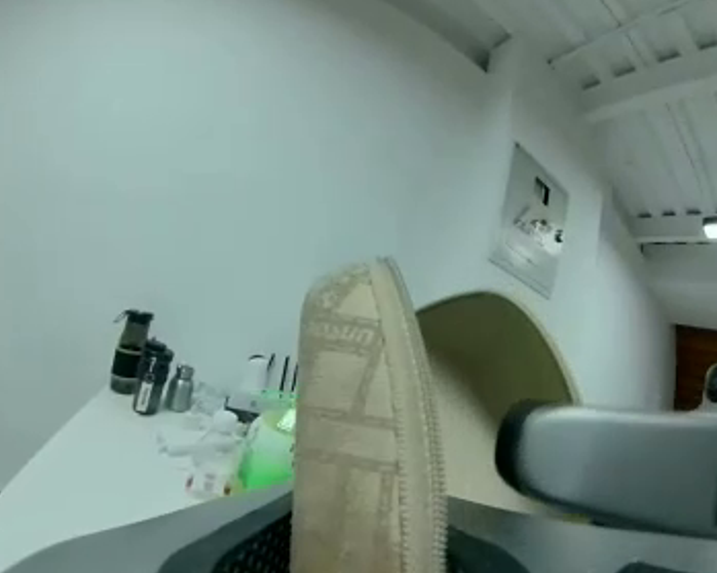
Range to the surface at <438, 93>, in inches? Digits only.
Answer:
54.9
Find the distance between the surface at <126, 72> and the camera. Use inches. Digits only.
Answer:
33.2
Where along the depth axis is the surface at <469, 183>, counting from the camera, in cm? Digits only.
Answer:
140.4
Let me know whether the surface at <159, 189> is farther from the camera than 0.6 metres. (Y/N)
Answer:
Y
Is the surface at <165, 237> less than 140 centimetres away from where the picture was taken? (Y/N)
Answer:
Y
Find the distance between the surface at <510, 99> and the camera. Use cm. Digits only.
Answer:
134.2
